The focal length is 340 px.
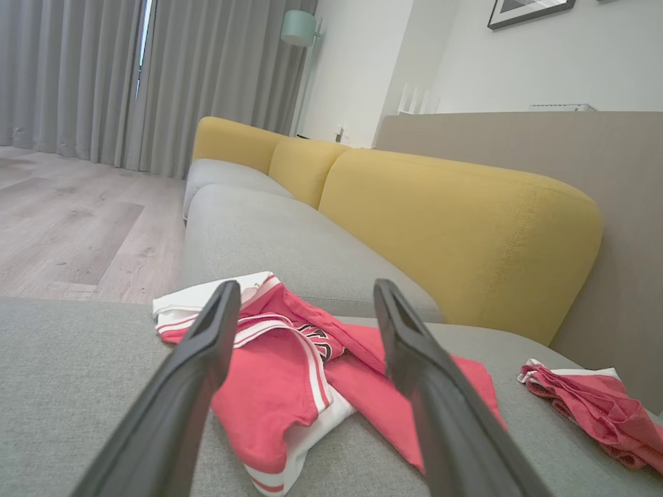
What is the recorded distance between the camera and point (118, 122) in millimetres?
2989

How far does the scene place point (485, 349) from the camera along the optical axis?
1.698 feet

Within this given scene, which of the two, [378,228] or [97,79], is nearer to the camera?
[378,228]

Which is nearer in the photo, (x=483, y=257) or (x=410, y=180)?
(x=483, y=257)

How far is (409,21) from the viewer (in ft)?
5.982

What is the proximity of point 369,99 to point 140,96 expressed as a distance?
2232 mm

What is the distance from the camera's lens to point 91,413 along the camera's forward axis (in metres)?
0.215

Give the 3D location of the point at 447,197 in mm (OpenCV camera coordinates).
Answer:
(312, -136, 943)

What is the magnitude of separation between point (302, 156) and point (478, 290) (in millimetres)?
1496

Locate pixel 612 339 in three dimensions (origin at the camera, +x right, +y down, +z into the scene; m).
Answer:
(0.659, 0.215, 0.810)

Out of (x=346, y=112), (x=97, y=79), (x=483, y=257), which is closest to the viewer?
(x=483, y=257)

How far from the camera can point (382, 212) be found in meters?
1.207

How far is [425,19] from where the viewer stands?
6.082ft

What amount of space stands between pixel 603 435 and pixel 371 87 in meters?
2.097

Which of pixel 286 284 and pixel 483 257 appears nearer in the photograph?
pixel 286 284

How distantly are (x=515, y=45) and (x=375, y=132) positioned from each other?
734mm

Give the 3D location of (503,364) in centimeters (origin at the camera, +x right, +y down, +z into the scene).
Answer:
(24.2, 16.4, 48.5)

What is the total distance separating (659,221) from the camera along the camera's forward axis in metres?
0.771

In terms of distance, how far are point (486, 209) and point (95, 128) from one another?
3.427 m

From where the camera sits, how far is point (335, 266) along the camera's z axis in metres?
0.774

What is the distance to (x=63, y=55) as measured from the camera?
2687 millimetres

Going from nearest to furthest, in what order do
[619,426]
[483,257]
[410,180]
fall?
[619,426]
[483,257]
[410,180]

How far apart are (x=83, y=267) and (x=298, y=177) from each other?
1234 millimetres
